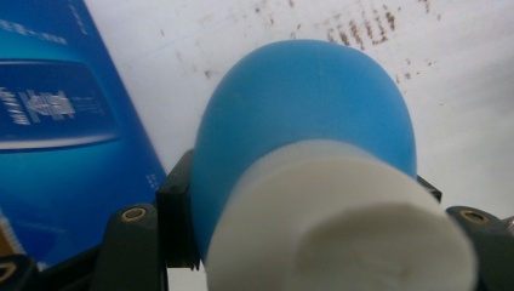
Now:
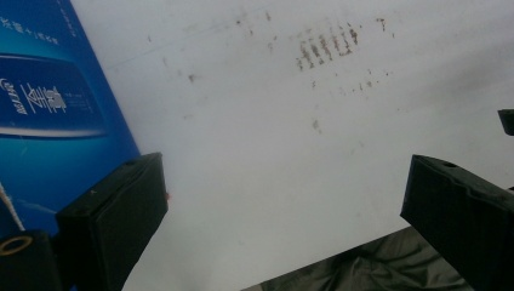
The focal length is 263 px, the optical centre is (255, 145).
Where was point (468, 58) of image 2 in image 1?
out of view
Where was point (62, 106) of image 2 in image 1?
[69, 111]
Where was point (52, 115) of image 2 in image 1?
[57, 123]
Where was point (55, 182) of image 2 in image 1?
[59, 196]
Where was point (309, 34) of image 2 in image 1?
[338, 20]
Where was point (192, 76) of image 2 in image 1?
[208, 72]
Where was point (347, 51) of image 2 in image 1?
[382, 39]
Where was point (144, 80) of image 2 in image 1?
[159, 77]
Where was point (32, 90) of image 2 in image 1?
[32, 97]
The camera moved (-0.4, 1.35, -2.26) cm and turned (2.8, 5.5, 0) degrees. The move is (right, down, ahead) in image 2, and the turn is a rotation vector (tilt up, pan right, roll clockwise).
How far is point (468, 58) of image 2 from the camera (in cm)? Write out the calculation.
Match in image 1: out of view, so can't triangulate
Estimated depth ≈ 29.4 cm
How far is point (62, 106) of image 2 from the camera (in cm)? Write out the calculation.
Match in image 1: (69, 111)
Lens distortion: small
Corrected for the turn = (69, 111) rotated by (-2.8, -5.5, 0) degrees = (29, 122)
Shift in x = 29 - 62 = -33 px
Pixels from centre = 29 - 255 = -226 px
Depth = (focal length * move right - pixels from centre * move ahead) / shift = (263 * (-0.4) - (-226) * (-2.26)) / (-33) = (-105.2 - 510.76) / (-33) = -615.96 / (-33) = 18.7 cm
